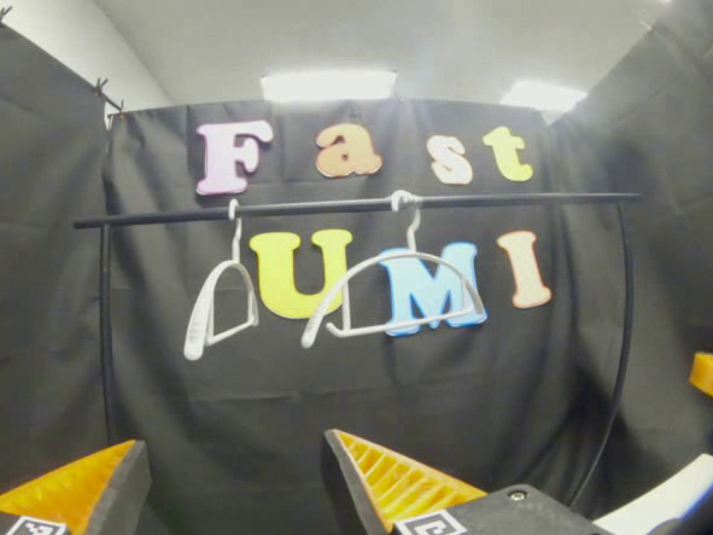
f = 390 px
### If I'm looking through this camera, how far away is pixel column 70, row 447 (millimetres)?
From the lens, pixel column 70, row 447 is about 795 millimetres away.

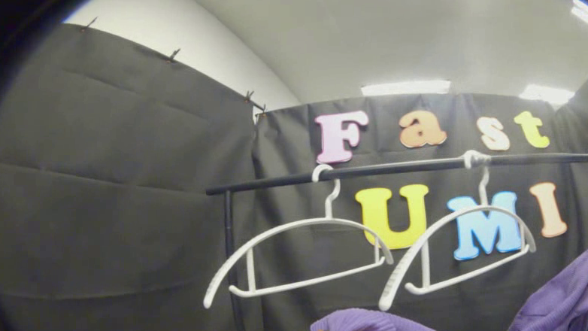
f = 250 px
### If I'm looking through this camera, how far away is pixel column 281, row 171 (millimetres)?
From the lens, pixel column 281, row 171 is about 1236 millimetres away.

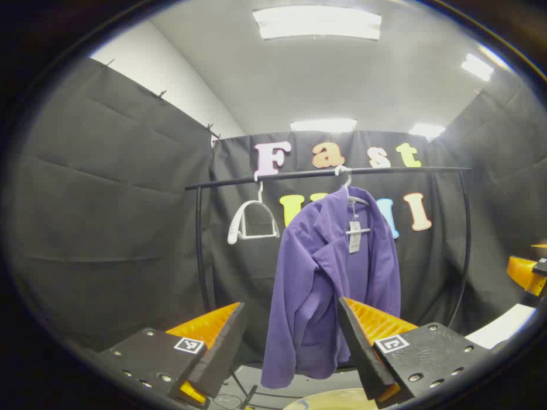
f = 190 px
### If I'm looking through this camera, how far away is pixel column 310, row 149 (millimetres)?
From the lens, pixel column 310, row 149 is about 1328 millimetres away.

